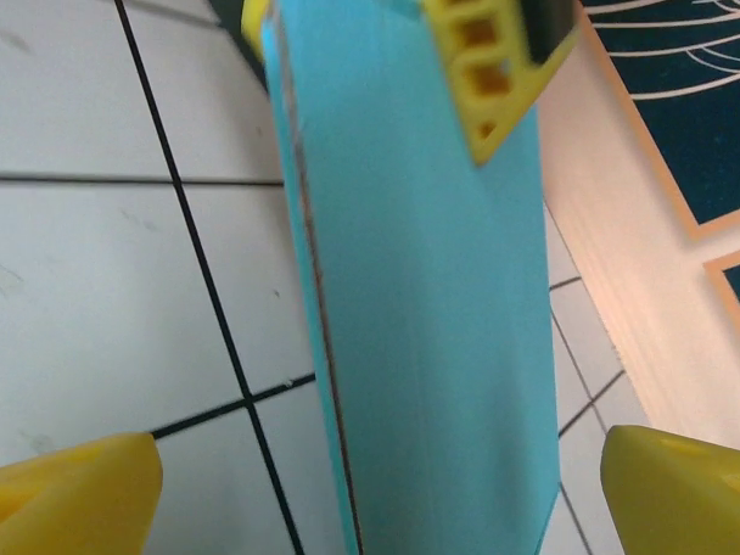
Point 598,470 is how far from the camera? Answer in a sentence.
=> From where the picture was taken, point 598,470 is about 14.2 inches away.
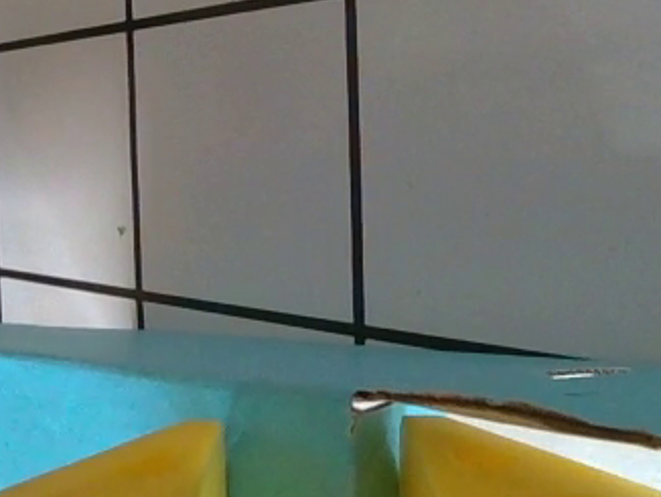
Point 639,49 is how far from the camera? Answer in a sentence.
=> From where the picture was taken, point 639,49 is about 7.2 inches away.
